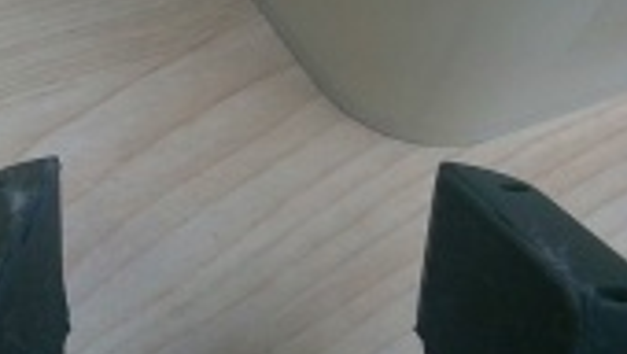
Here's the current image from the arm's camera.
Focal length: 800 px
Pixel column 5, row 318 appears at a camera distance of 7.2 centimetres.
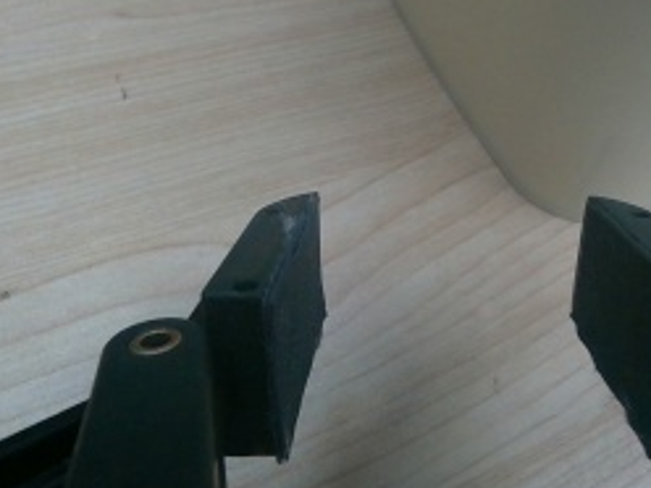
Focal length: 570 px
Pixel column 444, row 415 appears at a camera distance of 13.1 centimetres.
